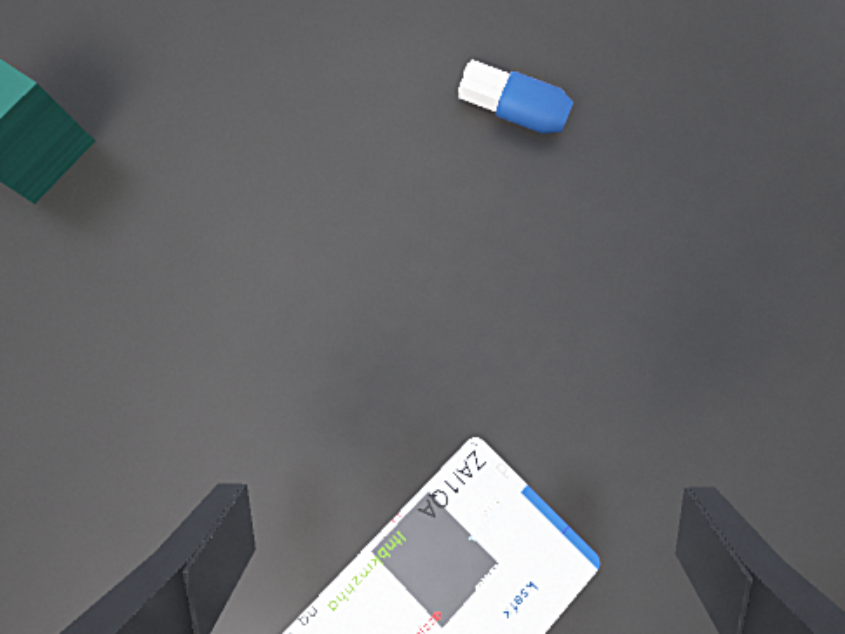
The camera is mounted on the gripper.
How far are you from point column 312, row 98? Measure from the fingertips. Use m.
0.156 metres.
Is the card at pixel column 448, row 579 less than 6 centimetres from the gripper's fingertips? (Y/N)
Y.
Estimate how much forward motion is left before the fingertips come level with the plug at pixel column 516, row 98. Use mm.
95 millimetres.
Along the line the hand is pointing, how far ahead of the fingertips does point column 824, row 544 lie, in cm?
3.6 centimetres.
